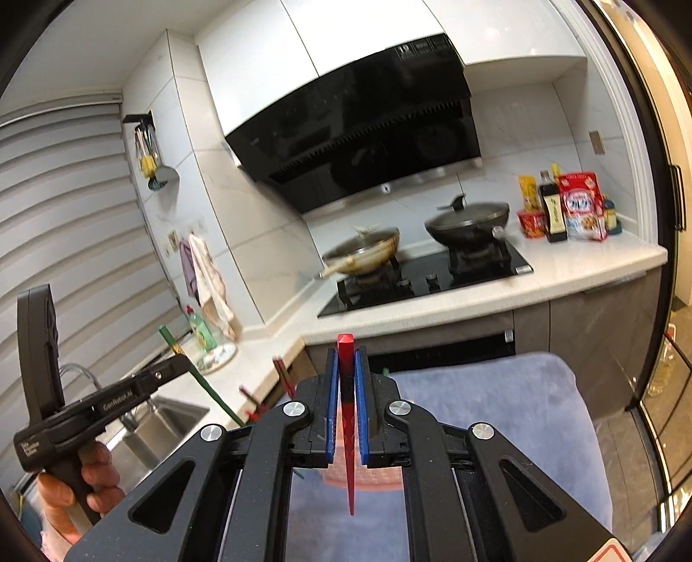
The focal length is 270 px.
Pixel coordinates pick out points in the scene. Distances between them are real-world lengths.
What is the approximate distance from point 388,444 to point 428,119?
106.2 centimetres

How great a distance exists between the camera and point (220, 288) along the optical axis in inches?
36.94

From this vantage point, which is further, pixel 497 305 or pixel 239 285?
pixel 239 285

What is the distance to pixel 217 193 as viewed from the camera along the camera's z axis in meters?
0.846

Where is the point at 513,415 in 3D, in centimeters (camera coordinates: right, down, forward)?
(29.5, 22.2, 37.3)

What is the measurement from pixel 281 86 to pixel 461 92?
622 millimetres

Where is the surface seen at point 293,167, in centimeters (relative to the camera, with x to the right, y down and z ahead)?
(-22.5, -51.5, 102.4)

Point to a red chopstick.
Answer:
[346, 415]

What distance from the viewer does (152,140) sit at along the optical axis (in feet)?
2.455

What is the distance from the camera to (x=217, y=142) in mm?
865

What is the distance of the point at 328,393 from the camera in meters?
0.087

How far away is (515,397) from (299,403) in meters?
0.495

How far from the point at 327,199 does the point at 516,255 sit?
0.850 meters

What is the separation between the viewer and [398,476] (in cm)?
32.8

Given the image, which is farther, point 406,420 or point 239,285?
point 239,285

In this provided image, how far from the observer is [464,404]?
0.453 metres

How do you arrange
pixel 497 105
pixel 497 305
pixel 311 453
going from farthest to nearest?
pixel 497 105, pixel 497 305, pixel 311 453

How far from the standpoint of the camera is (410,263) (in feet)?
3.813
